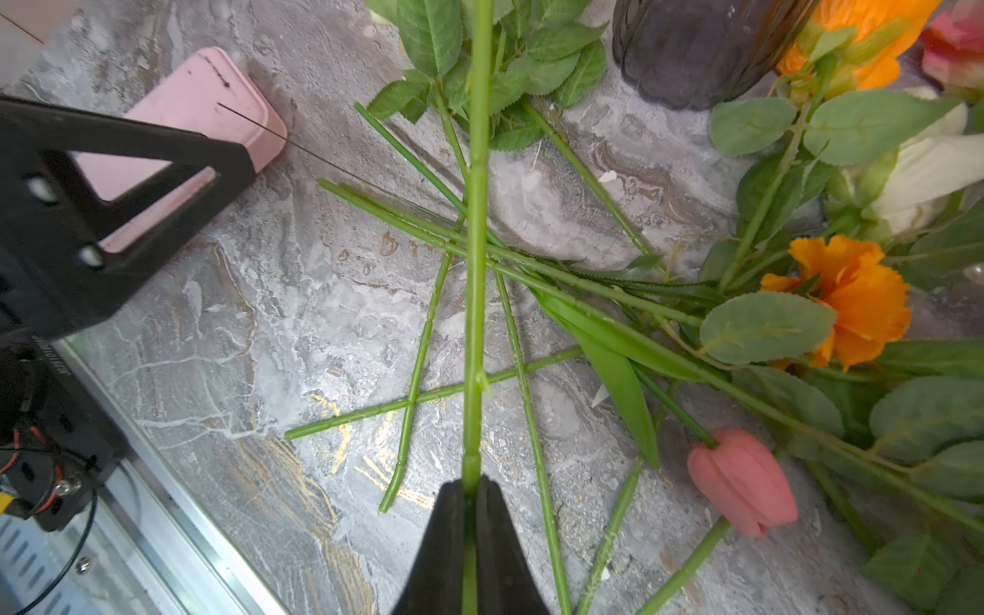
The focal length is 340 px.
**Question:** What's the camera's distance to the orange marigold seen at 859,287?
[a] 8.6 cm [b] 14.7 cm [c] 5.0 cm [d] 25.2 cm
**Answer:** b

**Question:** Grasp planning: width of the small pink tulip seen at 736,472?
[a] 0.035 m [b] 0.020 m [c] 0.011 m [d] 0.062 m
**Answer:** a

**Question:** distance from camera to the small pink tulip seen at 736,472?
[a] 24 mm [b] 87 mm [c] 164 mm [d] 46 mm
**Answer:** c

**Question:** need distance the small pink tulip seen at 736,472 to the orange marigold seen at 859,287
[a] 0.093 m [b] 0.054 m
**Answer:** a

